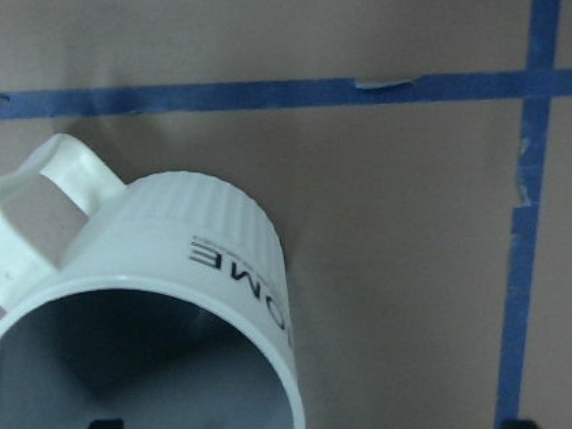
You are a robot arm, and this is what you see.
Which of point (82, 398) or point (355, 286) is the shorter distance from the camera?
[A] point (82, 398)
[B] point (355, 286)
A
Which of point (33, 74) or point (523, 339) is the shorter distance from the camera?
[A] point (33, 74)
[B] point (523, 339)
A
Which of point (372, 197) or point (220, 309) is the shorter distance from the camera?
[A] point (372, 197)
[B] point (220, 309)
B
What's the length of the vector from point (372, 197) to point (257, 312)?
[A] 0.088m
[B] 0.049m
A
